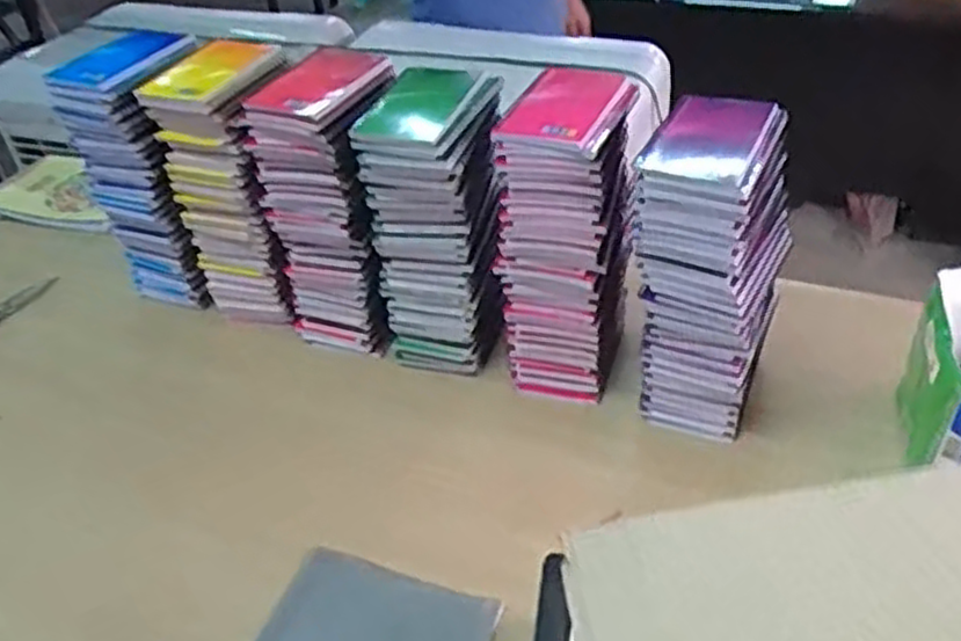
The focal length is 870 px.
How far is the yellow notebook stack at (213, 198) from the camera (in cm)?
100.1
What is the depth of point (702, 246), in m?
0.741
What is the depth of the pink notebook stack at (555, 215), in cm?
89.6
